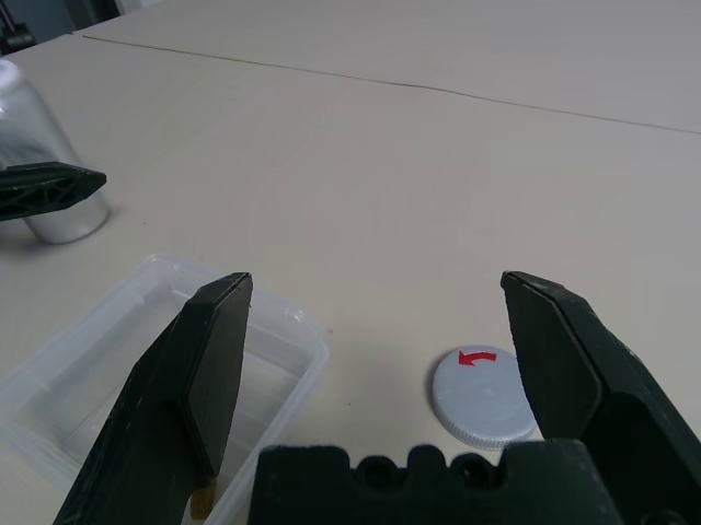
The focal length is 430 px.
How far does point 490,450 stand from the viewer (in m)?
0.189

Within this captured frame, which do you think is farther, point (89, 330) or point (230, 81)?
point (230, 81)

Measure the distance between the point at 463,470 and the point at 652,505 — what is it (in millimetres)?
34

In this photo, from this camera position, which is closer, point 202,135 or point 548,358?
point 548,358

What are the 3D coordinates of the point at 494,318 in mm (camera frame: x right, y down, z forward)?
(83, 31, 240)

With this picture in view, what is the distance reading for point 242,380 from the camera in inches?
8.81

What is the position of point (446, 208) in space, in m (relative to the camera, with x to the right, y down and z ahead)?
(0.073, -0.038, 0.313)

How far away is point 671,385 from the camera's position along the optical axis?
20.6cm

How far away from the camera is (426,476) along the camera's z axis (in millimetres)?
61

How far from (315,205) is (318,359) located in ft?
0.446

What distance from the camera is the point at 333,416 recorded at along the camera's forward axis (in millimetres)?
205

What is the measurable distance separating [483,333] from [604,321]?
66mm

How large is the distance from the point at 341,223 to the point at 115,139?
0.873 ft

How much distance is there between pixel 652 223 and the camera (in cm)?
28.6

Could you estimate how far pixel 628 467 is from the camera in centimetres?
7.6

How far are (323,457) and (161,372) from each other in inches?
1.55

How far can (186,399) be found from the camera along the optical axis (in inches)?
3.16

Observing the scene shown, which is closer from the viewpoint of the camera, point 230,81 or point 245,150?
point 245,150

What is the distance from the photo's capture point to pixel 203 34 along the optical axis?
0.666m

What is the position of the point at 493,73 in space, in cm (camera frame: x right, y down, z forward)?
(16.6, -20.8, 48.1)

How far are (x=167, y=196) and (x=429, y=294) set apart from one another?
22.3cm

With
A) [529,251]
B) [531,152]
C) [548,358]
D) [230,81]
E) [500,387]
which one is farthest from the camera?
[230,81]

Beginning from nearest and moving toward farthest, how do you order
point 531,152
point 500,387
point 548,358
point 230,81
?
1. point 548,358
2. point 500,387
3. point 531,152
4. point 230,81
